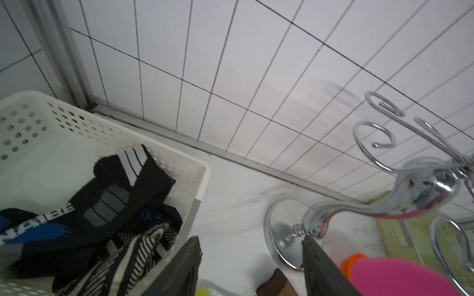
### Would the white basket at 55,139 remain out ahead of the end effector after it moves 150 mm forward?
yes

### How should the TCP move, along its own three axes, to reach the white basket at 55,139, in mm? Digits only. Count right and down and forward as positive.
(-337, 32, 209)

